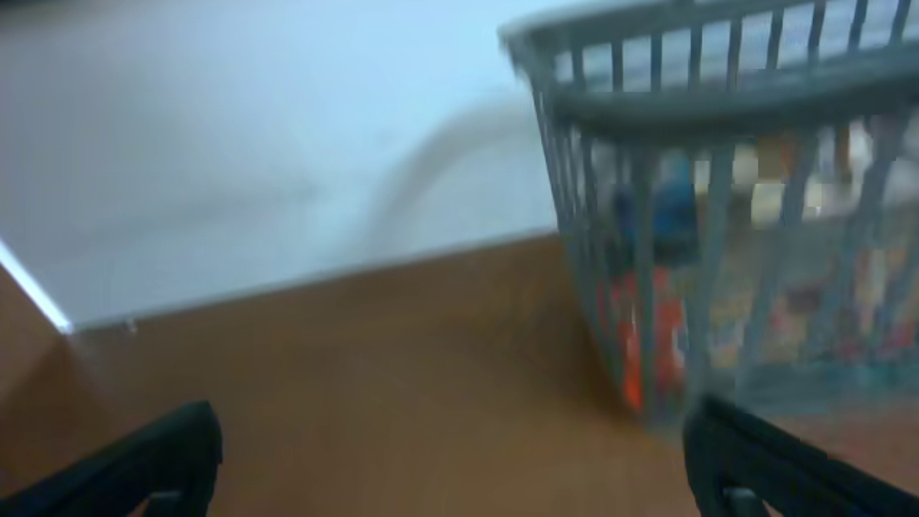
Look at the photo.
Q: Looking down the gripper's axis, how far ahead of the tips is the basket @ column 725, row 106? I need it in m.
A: 0.115 m
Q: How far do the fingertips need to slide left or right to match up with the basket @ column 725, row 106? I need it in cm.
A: 10.3 cm right
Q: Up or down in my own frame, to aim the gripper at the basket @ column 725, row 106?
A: up
